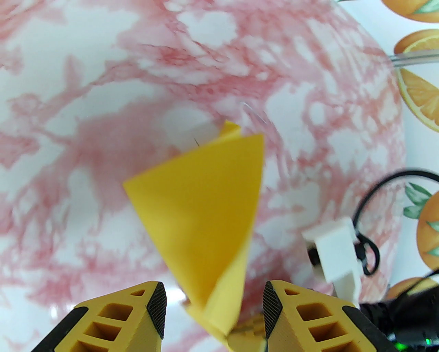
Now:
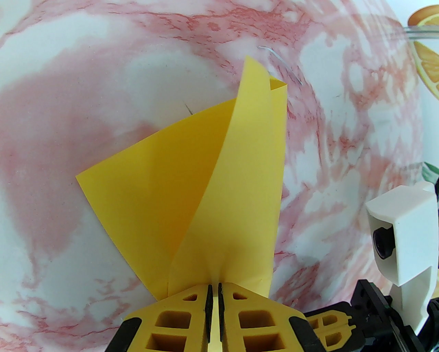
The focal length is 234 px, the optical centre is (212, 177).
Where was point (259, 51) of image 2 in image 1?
[237, 104]
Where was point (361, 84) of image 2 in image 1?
[322, 118]
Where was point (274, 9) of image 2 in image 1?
[250, 72]
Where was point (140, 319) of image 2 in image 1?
on the gripper
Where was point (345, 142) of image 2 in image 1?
[303, 161]
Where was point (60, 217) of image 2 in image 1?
[124, 191]
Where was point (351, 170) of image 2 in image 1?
[309, 182]
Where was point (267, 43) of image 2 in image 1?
[243, 99]
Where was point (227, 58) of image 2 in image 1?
[217, 110]
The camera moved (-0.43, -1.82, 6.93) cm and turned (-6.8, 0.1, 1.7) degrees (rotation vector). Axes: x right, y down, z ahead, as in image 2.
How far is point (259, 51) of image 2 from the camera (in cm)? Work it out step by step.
In image 1: (237, 104)
Lens distortion: too large to triangulate
Depth ≈ 8.9 cm
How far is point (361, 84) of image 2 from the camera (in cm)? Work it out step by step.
In image 1: (322, 118)
Lens distortion: too large to triangulate
Depth ≈ 14.2 cm
